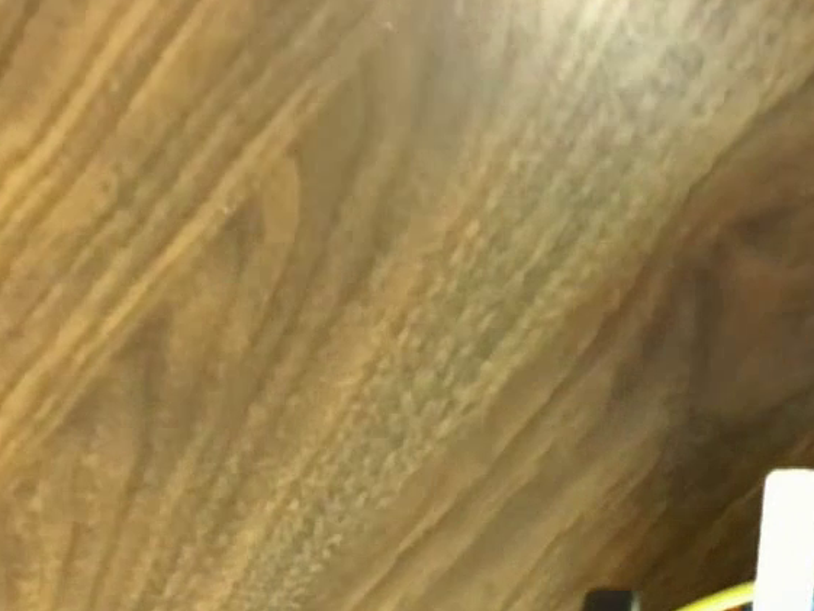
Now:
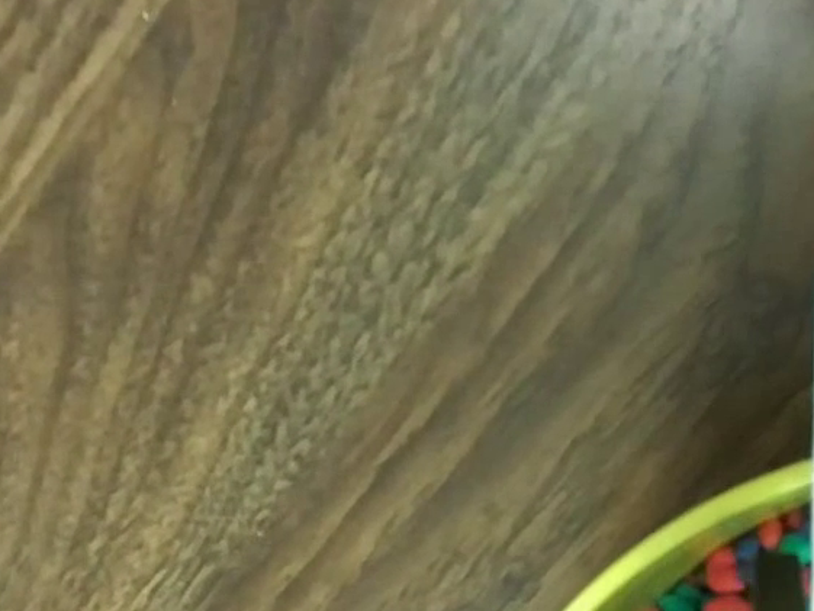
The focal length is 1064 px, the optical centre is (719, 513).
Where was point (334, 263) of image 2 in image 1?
[369, 399]
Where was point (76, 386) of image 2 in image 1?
[144, 490]
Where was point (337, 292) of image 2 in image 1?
[370, 421]
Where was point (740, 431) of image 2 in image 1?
[688, 530]
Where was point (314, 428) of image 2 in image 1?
[345, 525]
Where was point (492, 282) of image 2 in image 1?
[496, 416]
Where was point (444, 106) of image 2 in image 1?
[464, 286]
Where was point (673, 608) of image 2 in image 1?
out of view
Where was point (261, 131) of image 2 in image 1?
[315, 298]
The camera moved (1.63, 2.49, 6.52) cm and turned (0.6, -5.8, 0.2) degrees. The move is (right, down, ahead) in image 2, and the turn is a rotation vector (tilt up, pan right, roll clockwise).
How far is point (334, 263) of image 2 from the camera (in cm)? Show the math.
Same point in image 1: (369, 399)
Lens distortion: small
Without the rotation = (369, 399) rotated by (-0.6, 5.8, -0.2) degrees = (485, 414)
Parallax in x = 485 - 334 = 151 px
Pixels from centre = 485 - 719 = -234 px
Depth = (focal length * move right - pixels from centre * move ahead) / parallax = (1064 * 1.63 - (-234) * 6.52) / 151 = (1734.32 - (-1525.68)) / 151 = 3260 / 151 = 21.6 cm
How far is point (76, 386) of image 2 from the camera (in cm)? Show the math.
Same point in image 1: (144, 490)
Lens distortion: small
Without the rotation = (144, 490) rotated by (-0.6, 5.8, -0.2) degrees = (276, 504)
Parallax in x = 276 - 76 = 200 px
Pixels from centre = 276 - 719 = -443 px
Depth = (focal length * move right - pixels from centre * move ahead) / parallax = (1064 * 1.63 - (-443) * 6.52) / 200 = (1734.32 - (-2888.36)) / 200 = 4622.68 / 200 = 23.1 cm
